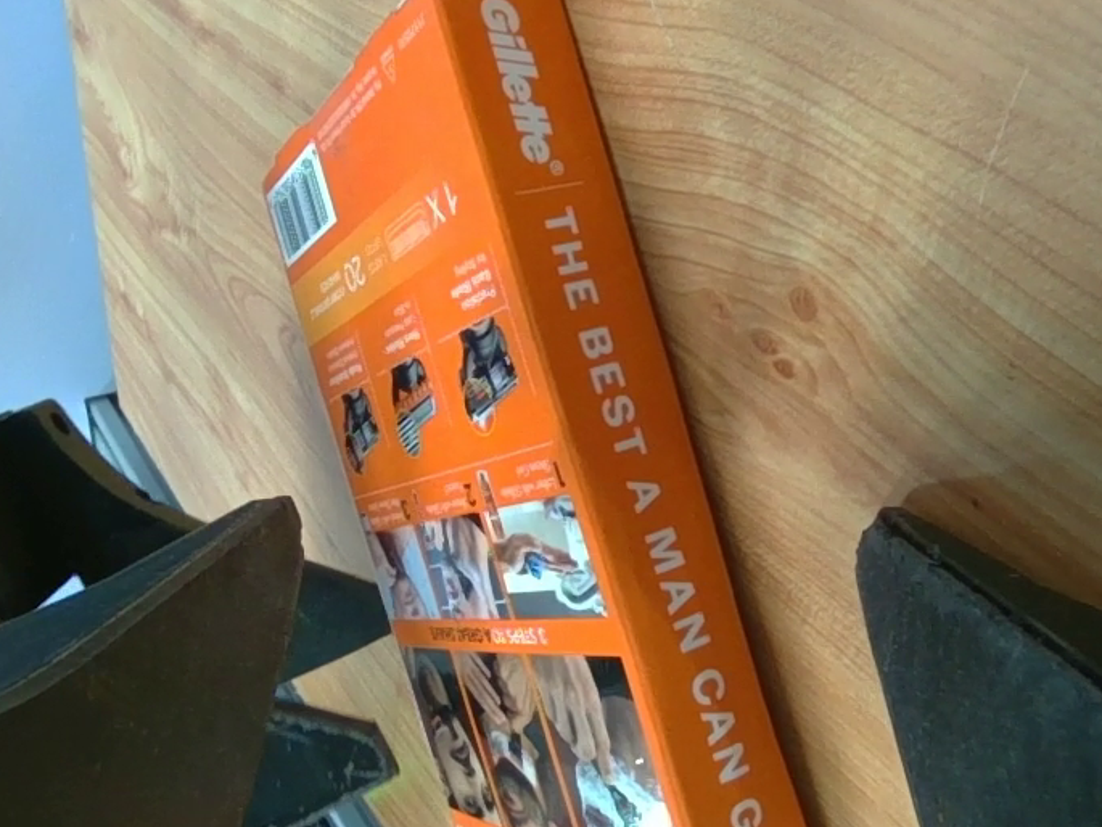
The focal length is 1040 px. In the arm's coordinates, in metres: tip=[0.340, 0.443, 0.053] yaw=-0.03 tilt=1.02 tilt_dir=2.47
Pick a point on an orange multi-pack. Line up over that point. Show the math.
Orange multi-pack: at (446, 193)
Where the gripper would land: (756, 460)
Offset right in the picture ≈ -0.049 m
Offset up in the picture ≈ 0.041 m
Picture right, in the arm's axes = (cos(yaw), sin(yaw)) = (cos(-0.03), sin(-0.03)) = (1.000, -0.030)
Picture up, in the arm's axes = (-sin(yaw), cos(yaw)) = (0.030, 1.000)
Move = offset right × picture right + offset up × picture up = -0.049 × (1.000, -0.030) + 0.041 × (0.030, 1.000) = (-0.048, 0.042) m
New position = tip + move = (0.340, 0.443) + (-0.048, 0.042) = (0.292, 0.485) m
Length of the move = √((-0.048)² + 0.042²) = 0.064 m
Lined up before the move (within 0.02 m)? 0.064 ≥ 0.02, so no
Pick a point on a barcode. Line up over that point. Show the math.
Barcode: at (303, 209)
Where the gripper would land: (756, 460)
Offset right in the picture ≈ -0.114 m
Offset up in the picture ≈ 0.031 m
Picture right, in the arm's axes = (cos(yaw), sin(yaw)) = (cos(-0.03), sin(-0.03)) = (1.000, -0.030)
Picture up, in the arm's axes = (-sin(yaw), cos(yaw)) = (0.030, 1.000)
Move = offset right × picture right + offset up × picture up = -0.114 × (1.000, -0.030) + 0.031 × (0.030, 1.000) = (-0.113, 0.034) m
New position = tip + move = (0.340, 0.443) + (-0.113, 0.034) = (0.227, 0.477) m
Length of the move = √((-0.113)² + 0.034²) = 0.118 m
Lined up before the move (within 0.02 m)? 0.118 ≥ 0.02, so no
